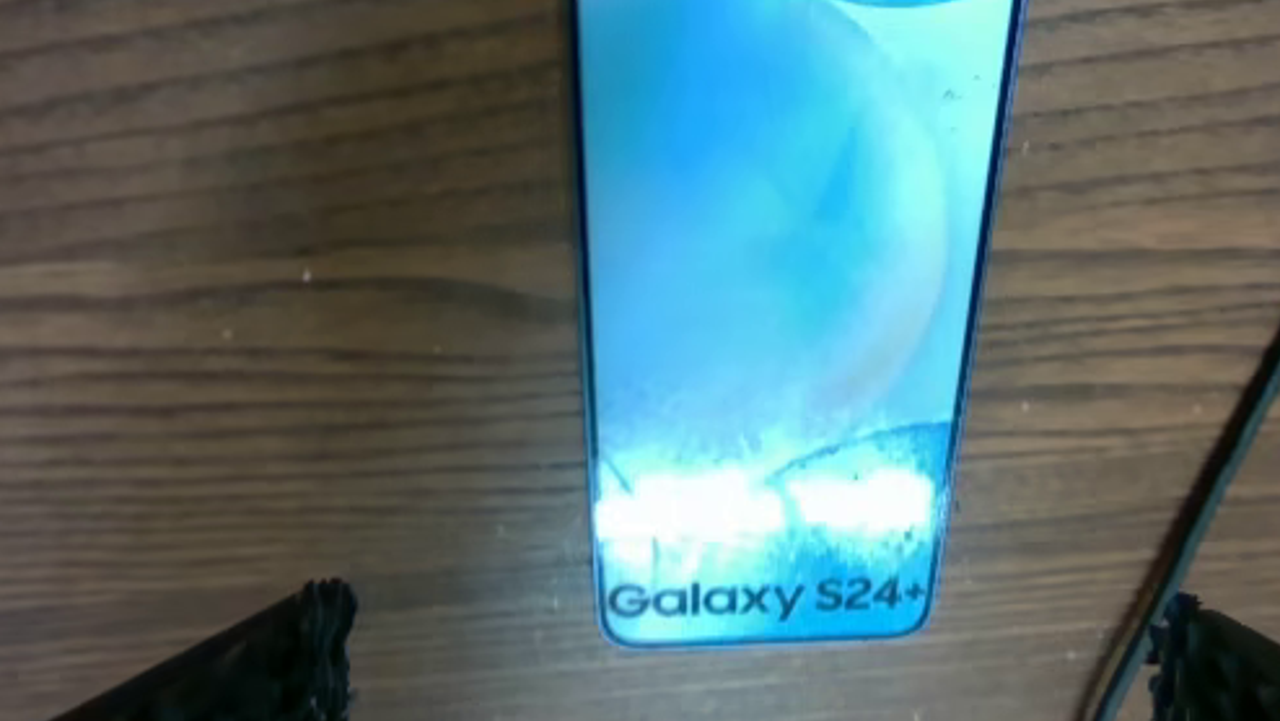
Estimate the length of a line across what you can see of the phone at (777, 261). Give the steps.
Physical span: about 7.4 cm
Endpoints: (581, 261), (983, 261)
Span in pixels = 983 - 581 = 402 px
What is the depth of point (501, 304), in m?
0.161
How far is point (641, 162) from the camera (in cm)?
14.4
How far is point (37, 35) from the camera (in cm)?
13.4
